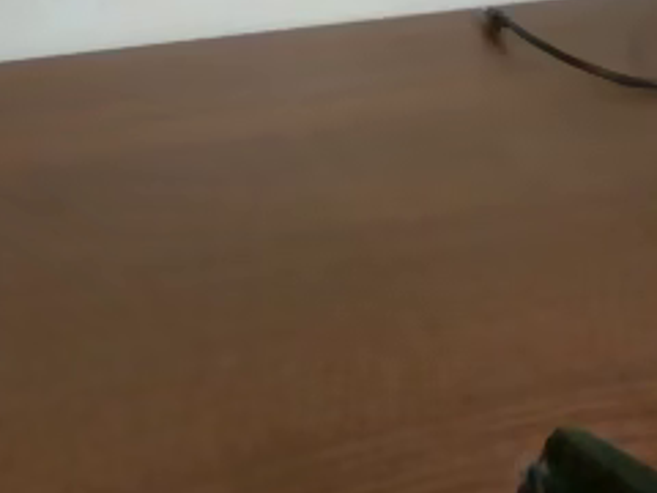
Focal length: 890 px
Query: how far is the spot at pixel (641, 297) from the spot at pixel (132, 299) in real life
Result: 22.2 cm
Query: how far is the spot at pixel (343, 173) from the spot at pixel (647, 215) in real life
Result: 15.0 cm
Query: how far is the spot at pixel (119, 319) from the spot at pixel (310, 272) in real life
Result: 9.3 cm
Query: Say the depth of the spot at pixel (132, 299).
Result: 39.4 cm
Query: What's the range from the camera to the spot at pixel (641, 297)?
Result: 43.1 cm
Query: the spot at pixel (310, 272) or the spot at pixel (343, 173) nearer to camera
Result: the spot at pixel (310, 272)
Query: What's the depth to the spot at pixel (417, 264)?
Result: 43.6 cm
